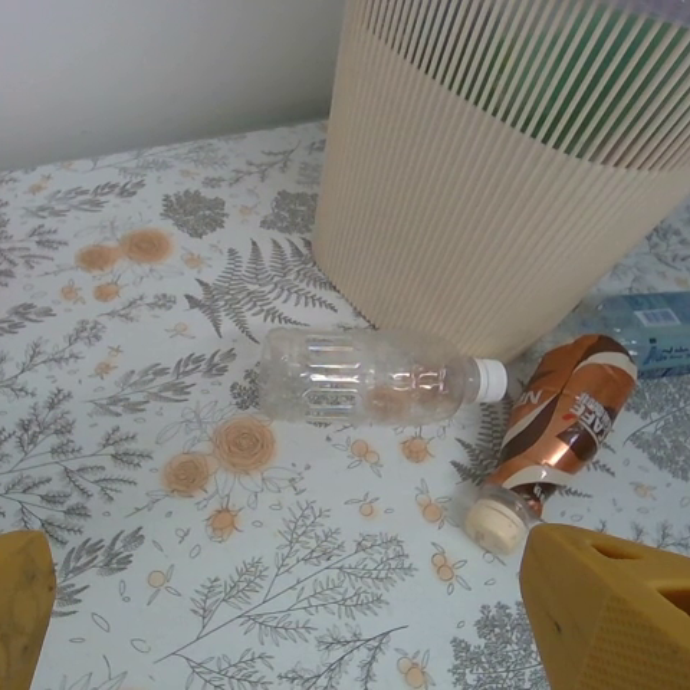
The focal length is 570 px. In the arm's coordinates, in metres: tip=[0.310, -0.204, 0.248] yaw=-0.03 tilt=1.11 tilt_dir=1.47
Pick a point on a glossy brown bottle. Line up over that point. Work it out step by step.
Glossy brown bottle: at (562, 417)
Where the gripper would land: below the picture
Error right in the picture ~ 0.201 m
Error up in the picture ~ 0.152 m
Picture right, in the arm's axes = (cos(yaw), sin(yaw)) = (cos(-0.03), sin(-0.03)) = (1.000, -0.030)
Picture up, in the arm's axes = (-sin(yaw), cos(yaw)) = (0.030, 1.000)
Move = error right * picture right + error up * picture up = 0.201 * (1.000, -0.030) + 0.152 * (0.030, 1.000) = (0.206, 0.146) m
Goal = tip + move = (0.310, -0.204) + (0.206, 0.146) = (0.516, -0.058) m
Distance to move = sqrt(0.206**2 + 0.146**2) = 0.252 m
Lined up before the move (within 0.02 m)? 0.252 >= 0.02, so no
